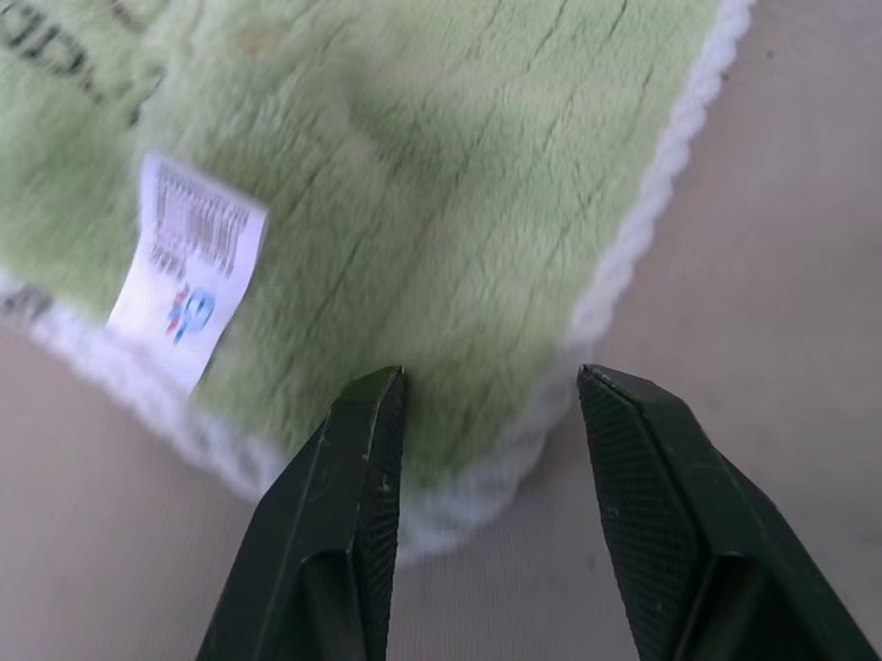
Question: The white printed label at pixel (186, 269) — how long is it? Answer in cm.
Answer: 3.4 centimetres

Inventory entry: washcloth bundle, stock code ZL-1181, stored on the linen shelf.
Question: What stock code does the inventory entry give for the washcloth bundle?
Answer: ZL-1181

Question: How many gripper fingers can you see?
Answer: I can see two gripper fingers.

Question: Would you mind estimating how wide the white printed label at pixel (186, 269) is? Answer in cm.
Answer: 2.0 centimetres

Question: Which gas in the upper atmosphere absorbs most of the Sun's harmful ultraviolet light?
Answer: Ozone

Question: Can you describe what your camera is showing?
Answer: A fuzzy green cloth with a white stitched edge and a small printed tag lies on a plain greyish-brown surface, with two black gripper fingers reaching in over its corner.

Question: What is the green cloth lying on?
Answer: A flat greyish-brown surface

